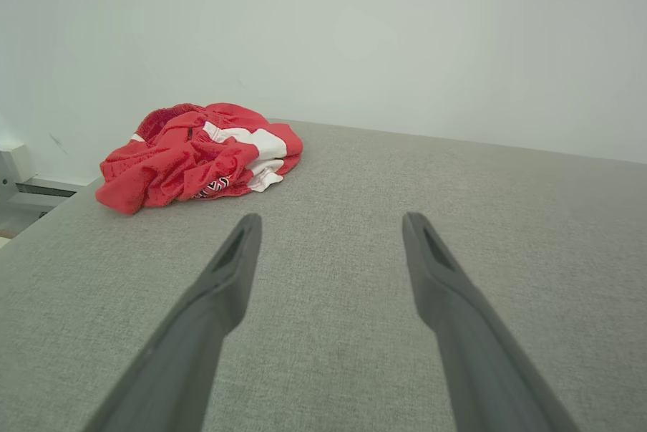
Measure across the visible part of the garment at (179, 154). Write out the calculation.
Actual span ≈ 19.8 cm
Opposite edges: (100, 168), (295, 135)
Apparent span = √((295 - 100)² + (168 - 135)²) = 198 px
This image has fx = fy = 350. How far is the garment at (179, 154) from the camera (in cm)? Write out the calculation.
Depth = focal length × actual span / apparent span = 350 × 19.8 / 198 = 35.0 cm
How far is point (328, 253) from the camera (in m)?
0.27
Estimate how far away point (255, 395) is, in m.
0.19
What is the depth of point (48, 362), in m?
0.20
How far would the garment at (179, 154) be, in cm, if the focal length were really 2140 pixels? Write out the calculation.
Depth = focal length × actual span / apparent span = 2140 × 19.8 / 198 = 214.0 cm
